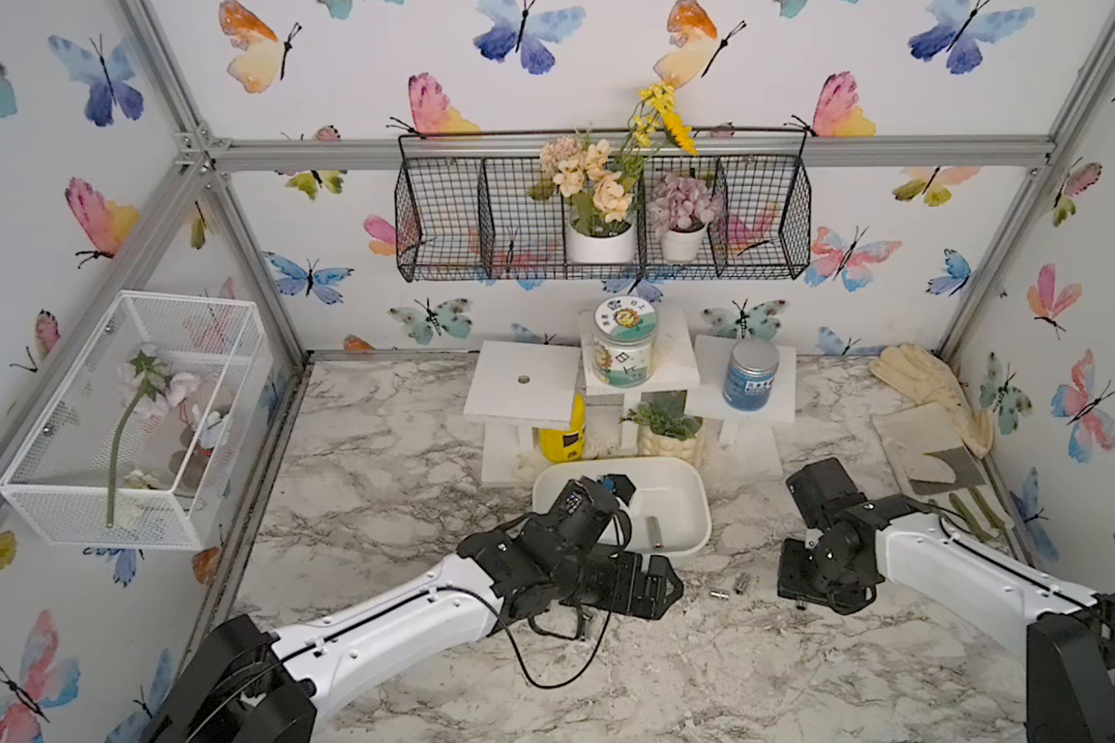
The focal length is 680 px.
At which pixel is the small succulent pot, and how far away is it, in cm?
(661, 435), 100.0 cm
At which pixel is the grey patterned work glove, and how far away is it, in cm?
(925, 444), 110.7 cm
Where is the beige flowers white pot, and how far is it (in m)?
(598, 227), 0.951 m
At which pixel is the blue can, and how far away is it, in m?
(753, 364), 0.899 m
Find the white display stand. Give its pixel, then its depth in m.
(530, 401), 0.964 m
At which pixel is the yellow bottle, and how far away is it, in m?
(569, 445), 1.027 m
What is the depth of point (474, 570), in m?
0.581
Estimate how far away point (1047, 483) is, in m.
1.031
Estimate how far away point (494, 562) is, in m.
0.597
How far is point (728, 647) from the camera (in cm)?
89.9
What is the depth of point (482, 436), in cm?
110.9
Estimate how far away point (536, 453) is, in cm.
107.9
